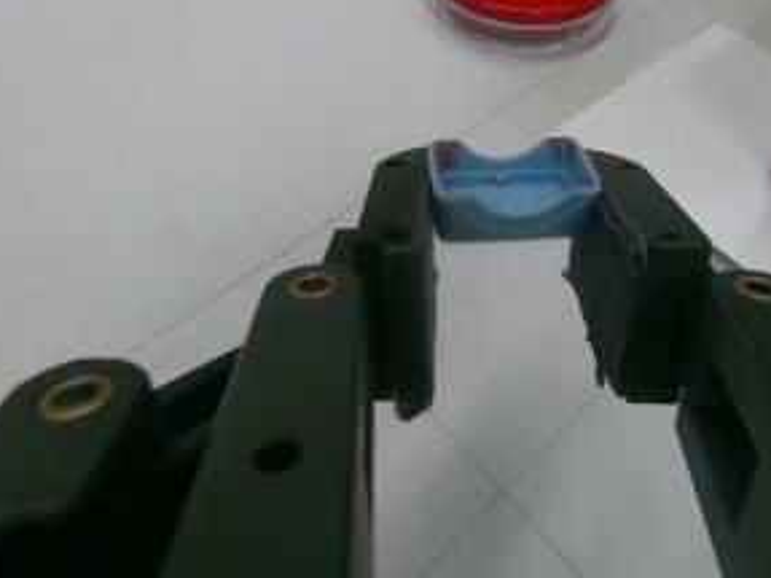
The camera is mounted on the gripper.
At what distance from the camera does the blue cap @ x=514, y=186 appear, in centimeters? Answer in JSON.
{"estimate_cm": 8.5}
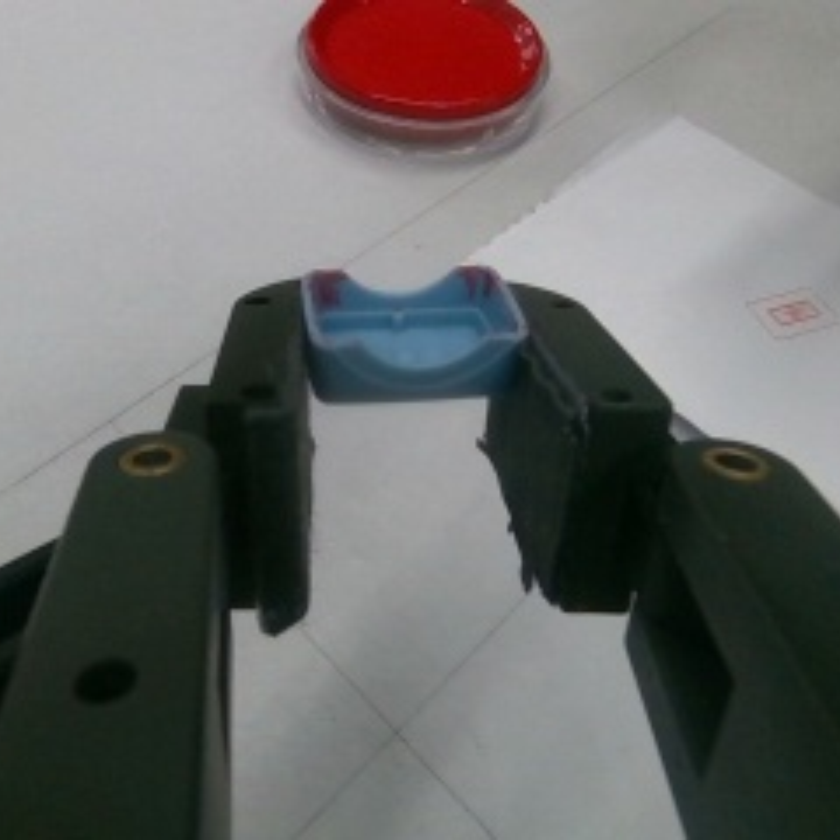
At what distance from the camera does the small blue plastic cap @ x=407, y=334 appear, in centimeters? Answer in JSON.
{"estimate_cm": 8.3}
